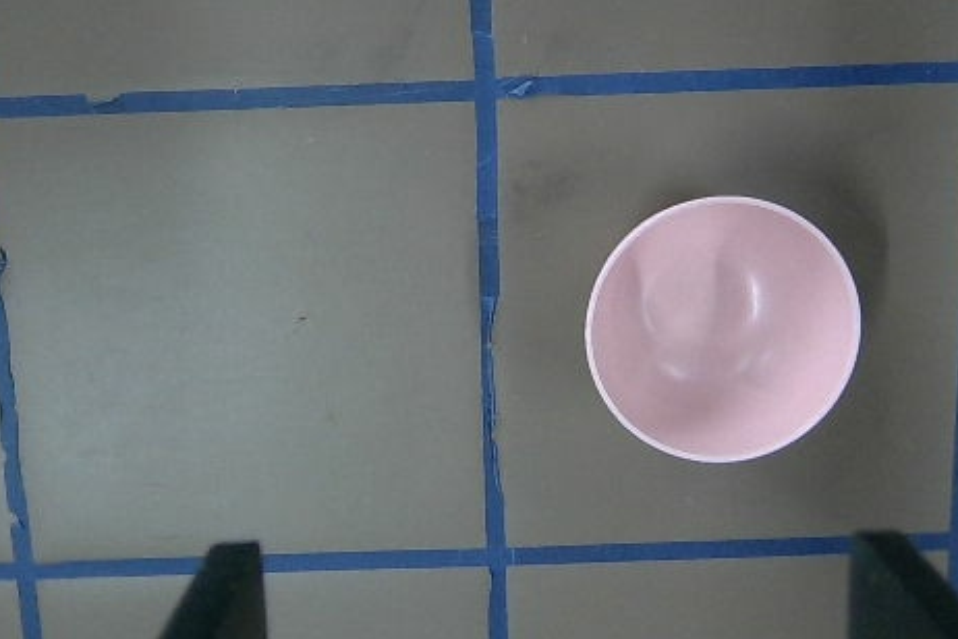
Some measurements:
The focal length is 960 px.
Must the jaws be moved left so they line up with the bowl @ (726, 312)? No.
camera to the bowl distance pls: ~47 centimeters.
